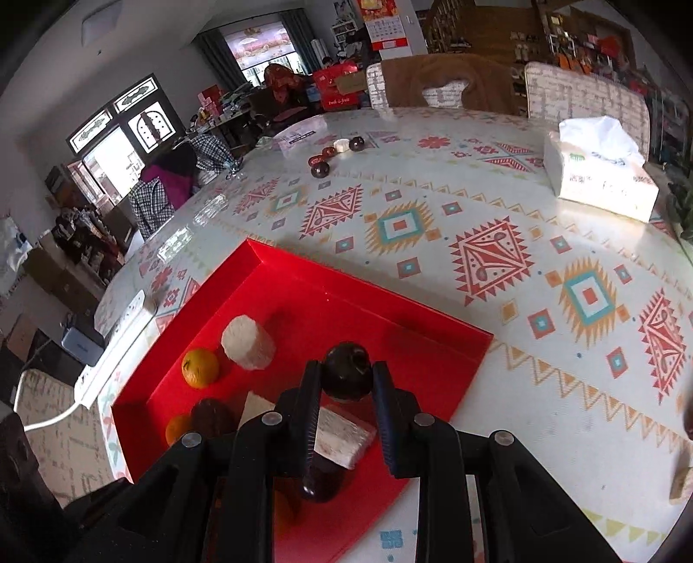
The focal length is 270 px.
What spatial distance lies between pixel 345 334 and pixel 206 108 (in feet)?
15.161

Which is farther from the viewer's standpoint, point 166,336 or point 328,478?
point 166,336

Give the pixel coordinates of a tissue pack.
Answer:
(602,173)

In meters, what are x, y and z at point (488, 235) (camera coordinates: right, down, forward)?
(0.128, -0.055, 0.204)

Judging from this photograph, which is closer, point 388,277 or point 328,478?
point 328,478

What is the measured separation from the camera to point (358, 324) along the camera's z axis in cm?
19.0

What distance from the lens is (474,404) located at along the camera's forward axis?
134 mm

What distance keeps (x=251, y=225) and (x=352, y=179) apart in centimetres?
15.3

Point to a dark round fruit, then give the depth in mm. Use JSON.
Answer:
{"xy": [349, 375], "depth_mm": 114}

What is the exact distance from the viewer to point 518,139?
0.298 m

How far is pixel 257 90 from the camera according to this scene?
256.7cm

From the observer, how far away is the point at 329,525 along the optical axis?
0.365 feet

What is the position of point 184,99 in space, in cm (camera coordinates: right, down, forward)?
(-290.8, -367.8, 319.3)

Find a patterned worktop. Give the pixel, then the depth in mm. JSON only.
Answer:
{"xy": [477, 243], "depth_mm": 204}

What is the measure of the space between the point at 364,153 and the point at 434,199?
0.193m

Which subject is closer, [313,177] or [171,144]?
[313,177]

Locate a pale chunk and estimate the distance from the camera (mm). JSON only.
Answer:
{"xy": [342, 433], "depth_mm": 120}

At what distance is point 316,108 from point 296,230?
338.4 cm

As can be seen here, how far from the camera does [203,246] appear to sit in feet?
1.199

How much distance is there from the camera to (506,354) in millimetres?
143

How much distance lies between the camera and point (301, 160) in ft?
1.485
